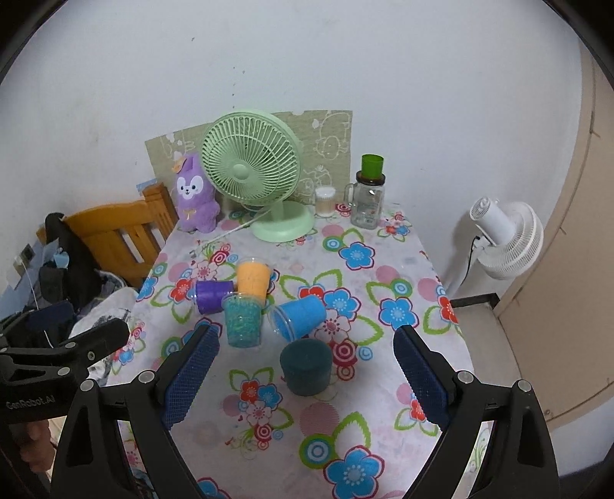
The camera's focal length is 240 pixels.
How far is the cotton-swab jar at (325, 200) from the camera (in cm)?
66.6
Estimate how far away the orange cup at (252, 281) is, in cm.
45.8
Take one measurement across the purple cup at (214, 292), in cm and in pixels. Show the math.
True size ≈ 6.2 cm
Edge pixels: (214, 280), (214, 313)
Apparent size = 313 − 280 = 33 px
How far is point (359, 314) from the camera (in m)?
0.43
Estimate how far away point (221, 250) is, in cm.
58.0
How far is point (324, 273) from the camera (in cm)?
50.6
